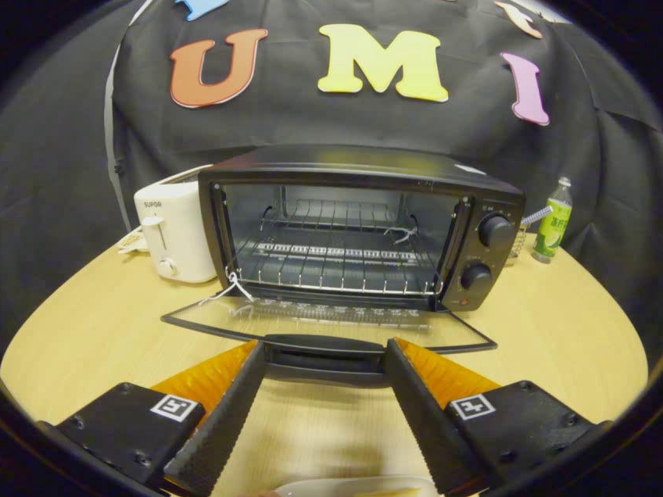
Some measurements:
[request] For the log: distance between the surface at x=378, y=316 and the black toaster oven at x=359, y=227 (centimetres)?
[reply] 20.1cm.
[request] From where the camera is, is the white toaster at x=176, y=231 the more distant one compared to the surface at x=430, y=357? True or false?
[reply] True.
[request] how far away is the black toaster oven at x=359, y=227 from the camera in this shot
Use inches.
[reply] 17.3in.
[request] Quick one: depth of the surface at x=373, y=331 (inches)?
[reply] 10.8in.
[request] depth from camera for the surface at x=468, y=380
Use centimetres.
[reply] 8.8cm.
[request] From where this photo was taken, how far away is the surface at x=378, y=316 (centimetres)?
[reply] 29.4cm.
